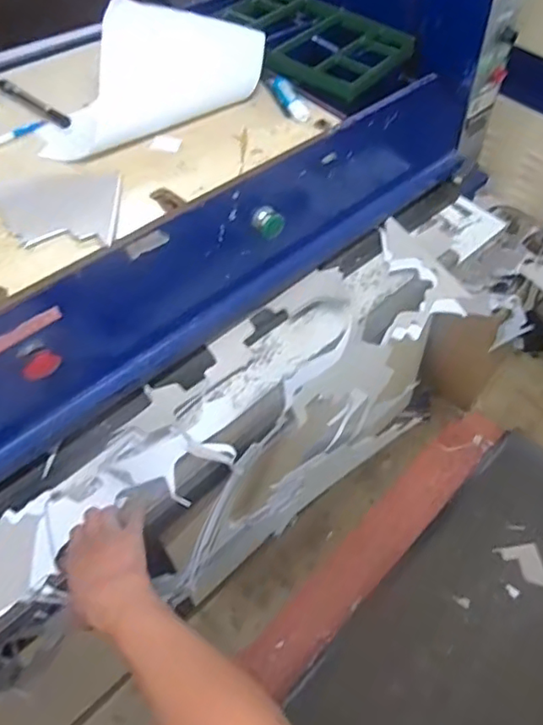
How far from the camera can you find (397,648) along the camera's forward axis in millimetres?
1488

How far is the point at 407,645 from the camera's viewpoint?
148.7 cm

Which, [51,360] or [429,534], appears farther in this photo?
[429,534]

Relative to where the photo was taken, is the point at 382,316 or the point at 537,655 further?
the point at 537,655

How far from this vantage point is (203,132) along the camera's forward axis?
79.1 centimetres

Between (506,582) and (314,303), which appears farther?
(506,582)

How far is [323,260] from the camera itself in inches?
37.72

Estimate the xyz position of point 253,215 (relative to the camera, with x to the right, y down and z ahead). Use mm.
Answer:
(-22, -201, 781)

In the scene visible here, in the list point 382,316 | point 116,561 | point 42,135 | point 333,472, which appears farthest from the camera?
point 333,472

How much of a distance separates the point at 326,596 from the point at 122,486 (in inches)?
39.34

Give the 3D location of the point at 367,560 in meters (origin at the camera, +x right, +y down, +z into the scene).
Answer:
(0.274, 0.537, 1.661)

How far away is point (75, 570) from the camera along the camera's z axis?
0.68 meters

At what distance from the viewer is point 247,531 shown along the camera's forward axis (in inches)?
42.44

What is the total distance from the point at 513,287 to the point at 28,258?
147.1 cm

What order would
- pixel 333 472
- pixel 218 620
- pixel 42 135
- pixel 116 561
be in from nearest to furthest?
pixel 116 561 → pixel 42 135 → pixel 333 472 → pixel 218 620

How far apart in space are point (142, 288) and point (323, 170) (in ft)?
1.01

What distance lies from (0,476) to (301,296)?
0.47 meters

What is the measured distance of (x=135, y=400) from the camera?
86.4 cm

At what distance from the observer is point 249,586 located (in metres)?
1.77

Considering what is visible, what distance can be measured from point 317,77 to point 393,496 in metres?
1.27

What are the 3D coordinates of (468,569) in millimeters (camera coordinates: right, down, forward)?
(521, 538, 1546)

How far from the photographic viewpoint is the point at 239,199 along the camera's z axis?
0.74 m

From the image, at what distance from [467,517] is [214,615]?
2.433 ft
